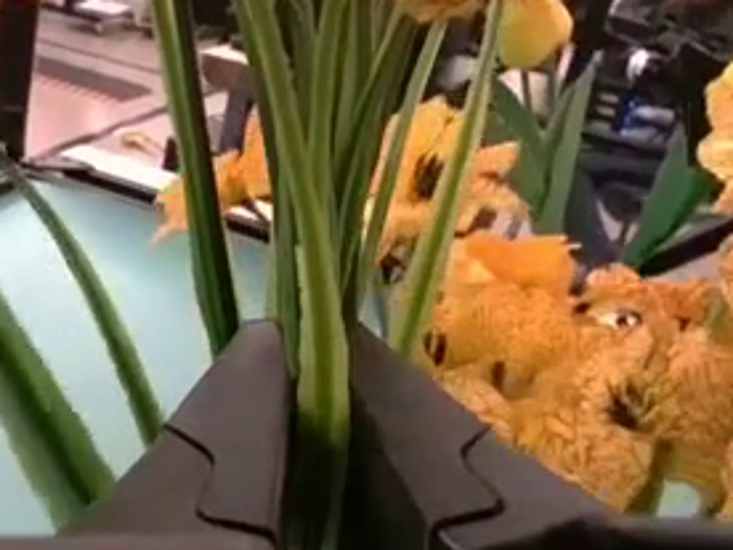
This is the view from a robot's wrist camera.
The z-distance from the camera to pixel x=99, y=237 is 79.7 cm.
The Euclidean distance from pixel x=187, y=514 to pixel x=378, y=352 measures 3.8 cm.
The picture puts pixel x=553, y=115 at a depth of 51.0 cm.
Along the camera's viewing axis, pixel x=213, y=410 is 7.7 cm out.
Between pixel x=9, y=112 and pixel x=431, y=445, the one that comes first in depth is pixel x=431, y=445.
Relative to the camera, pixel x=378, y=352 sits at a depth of 9.5 cm.
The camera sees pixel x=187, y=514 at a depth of 6.0 cm.
